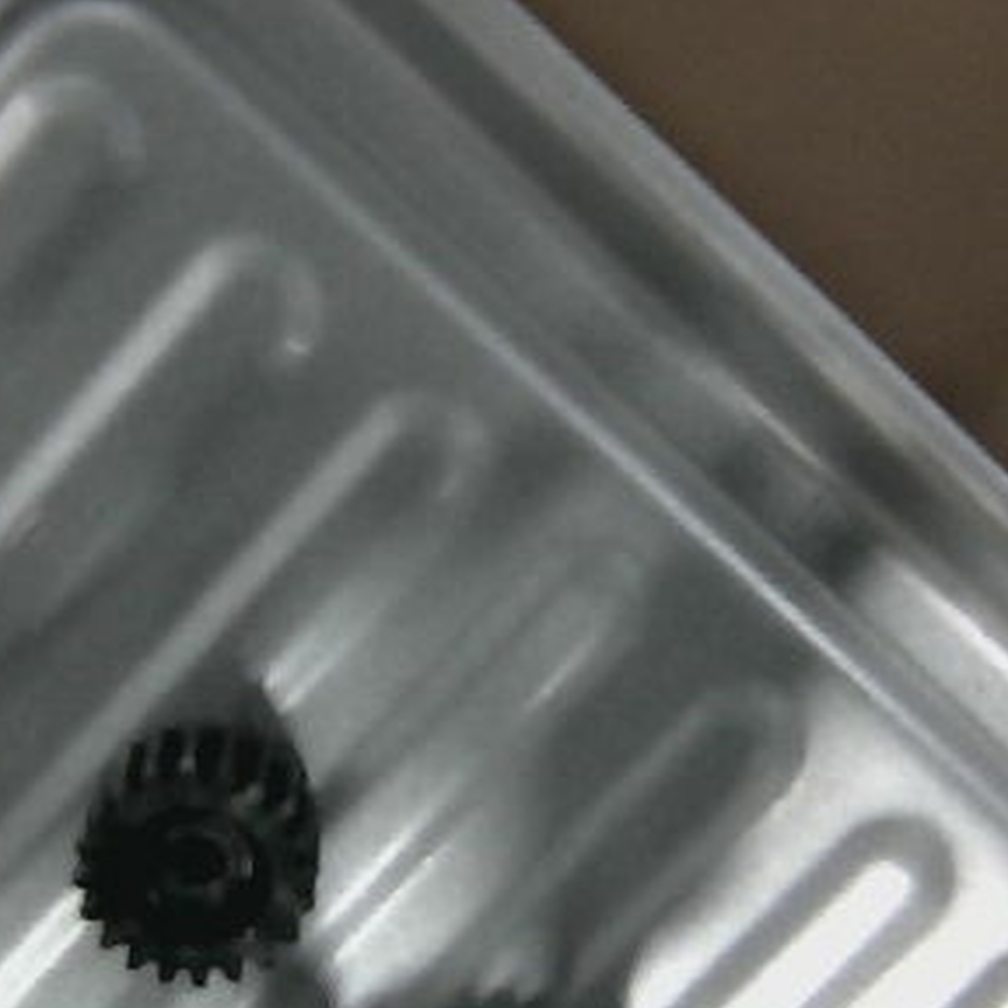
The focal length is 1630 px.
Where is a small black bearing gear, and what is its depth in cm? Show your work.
Location: (197, 852)
Opposite edges: (197, 726), (197, 981)
Apparent size = 981 - 726 = 255 px
Physical size ~ 2.2 cm
Distance from the camera = focal length * physical size / apparent size = 1630 * 2.2 / 255 = 14.1 cm
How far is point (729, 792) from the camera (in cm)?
15.2
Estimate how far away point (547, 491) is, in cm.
14.6
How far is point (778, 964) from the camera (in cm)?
15.5
